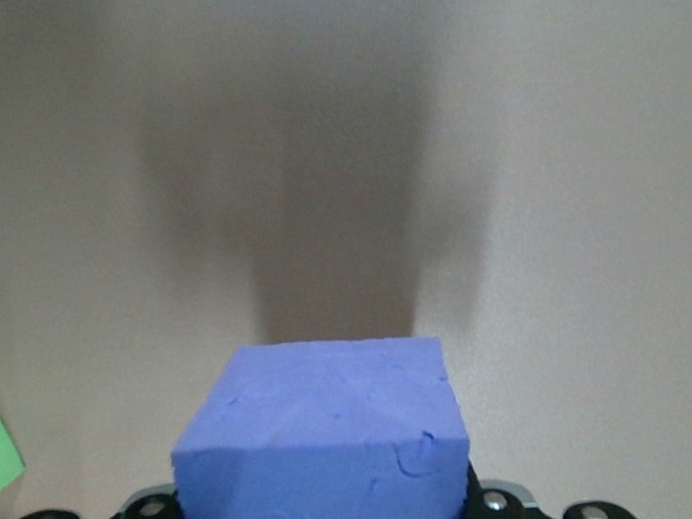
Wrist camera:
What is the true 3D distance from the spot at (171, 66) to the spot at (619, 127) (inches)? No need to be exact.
7 inches

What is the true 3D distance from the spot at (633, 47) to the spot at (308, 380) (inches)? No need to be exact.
7 inches

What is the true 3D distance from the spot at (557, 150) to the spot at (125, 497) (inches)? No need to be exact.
10 inches

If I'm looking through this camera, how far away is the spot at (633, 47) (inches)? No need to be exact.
8 inches

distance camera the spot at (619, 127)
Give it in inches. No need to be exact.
8 inches

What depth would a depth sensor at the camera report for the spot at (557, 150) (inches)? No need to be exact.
9 inches

